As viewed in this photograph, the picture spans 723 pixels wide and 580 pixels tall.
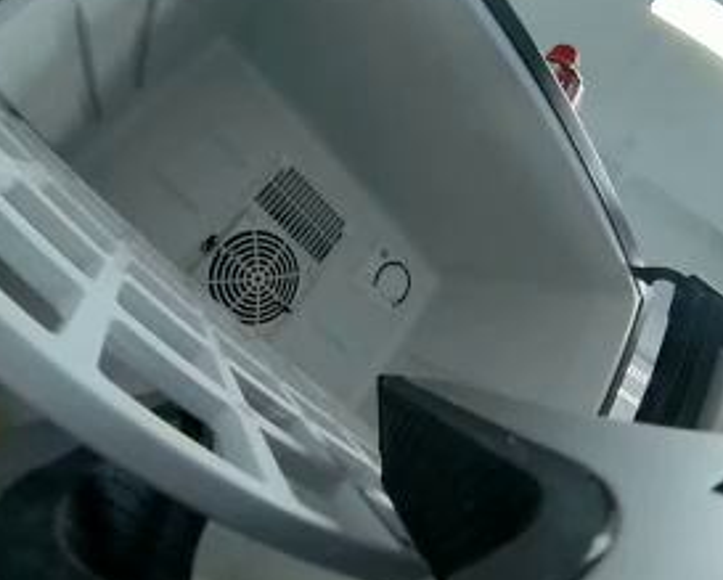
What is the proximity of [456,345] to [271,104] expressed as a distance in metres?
0.28

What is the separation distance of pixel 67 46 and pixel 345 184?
0.28m

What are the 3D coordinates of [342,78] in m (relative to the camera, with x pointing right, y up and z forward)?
(-0.010, 0.152, 0.262)

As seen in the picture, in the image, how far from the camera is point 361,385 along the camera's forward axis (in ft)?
1.36

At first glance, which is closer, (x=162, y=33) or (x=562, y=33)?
(x=162, y=33)

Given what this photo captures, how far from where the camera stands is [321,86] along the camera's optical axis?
0.934 ft

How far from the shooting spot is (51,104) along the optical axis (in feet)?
0.44

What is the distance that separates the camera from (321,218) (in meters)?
0.36

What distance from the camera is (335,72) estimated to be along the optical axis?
26.2 centimetres

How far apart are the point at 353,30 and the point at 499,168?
134 millimetres

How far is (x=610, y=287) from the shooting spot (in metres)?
0.30

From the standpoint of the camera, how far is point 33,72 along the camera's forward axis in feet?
0.33

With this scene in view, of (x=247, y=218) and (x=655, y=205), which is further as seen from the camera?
(x=655, y=205)

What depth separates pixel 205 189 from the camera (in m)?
0.30

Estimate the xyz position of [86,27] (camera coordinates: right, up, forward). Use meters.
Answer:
(-0.102, 0.094, 0.104)

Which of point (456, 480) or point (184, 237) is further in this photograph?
point (184, 237)

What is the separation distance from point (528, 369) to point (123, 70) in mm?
356
